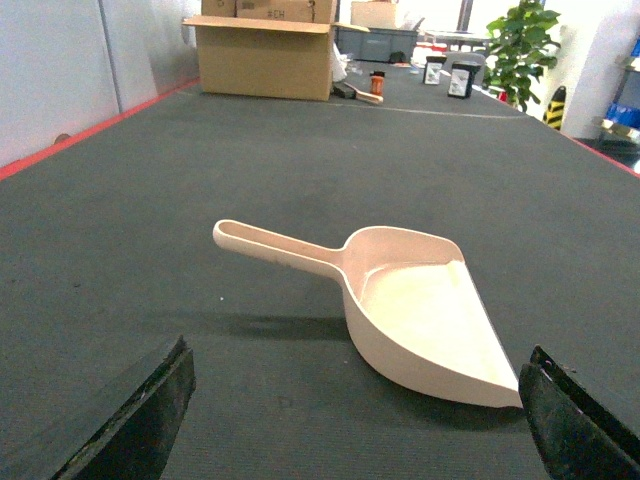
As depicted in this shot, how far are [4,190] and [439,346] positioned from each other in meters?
0.712

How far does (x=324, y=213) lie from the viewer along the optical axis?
646 mm

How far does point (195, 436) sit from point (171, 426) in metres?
0.239

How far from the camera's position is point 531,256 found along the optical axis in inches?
22.10

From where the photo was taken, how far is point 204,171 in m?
0.773

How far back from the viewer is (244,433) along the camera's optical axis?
30.3 cm

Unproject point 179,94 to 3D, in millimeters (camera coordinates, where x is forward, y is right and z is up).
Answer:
(1390, -518, 539)

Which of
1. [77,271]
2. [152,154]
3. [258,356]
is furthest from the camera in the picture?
[152,154]

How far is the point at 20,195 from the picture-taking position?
0.638 meters

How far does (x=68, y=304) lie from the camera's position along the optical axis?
417mm

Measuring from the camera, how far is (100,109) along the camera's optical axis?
1.031 meters

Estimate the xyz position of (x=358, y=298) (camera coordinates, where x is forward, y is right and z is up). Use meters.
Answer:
(0.442, 0.032, -0.054)

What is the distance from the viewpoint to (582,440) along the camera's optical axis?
0.255 feet

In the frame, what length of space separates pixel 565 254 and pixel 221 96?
1218 millimetres

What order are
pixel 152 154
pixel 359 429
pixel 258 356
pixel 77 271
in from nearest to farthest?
pixel 359 429
pixel 258 356
pixel 77 271
pixel 152 154

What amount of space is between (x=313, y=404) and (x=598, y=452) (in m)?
0.277

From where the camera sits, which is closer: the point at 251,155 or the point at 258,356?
the point at 258,356

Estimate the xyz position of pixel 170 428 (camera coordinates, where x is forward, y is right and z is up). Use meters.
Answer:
(0.089, -0.035, -0.040)

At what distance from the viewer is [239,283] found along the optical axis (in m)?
0.463

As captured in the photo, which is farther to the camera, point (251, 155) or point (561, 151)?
point (561, 151)

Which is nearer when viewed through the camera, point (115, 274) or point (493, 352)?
point (493, 352)

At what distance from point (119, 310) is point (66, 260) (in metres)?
0.136

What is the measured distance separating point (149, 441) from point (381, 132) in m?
1.105
